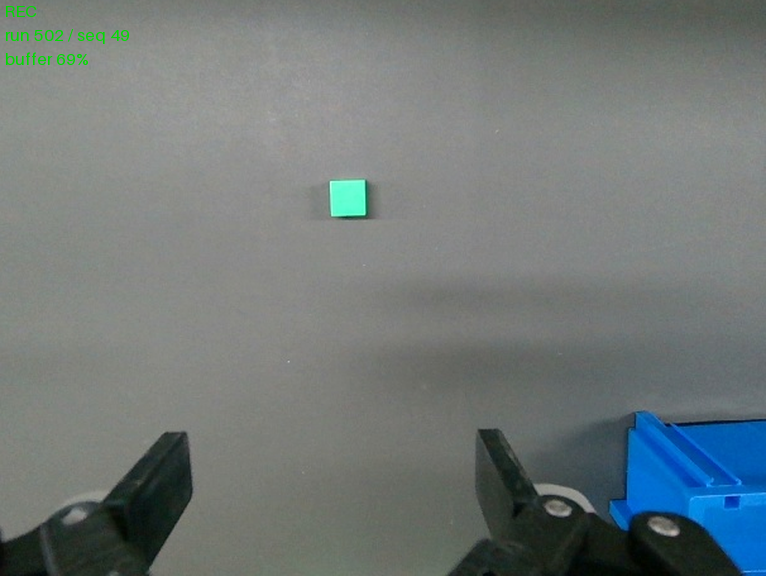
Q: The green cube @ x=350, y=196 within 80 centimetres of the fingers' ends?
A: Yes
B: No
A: A
